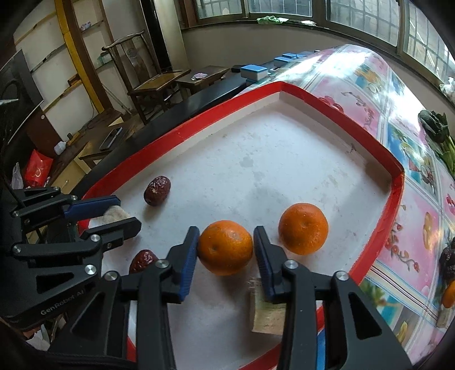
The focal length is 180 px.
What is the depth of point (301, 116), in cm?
20.1
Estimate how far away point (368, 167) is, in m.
0.150
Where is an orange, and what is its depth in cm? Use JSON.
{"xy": [225, 247], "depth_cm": 9.7}
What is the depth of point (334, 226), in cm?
12.5
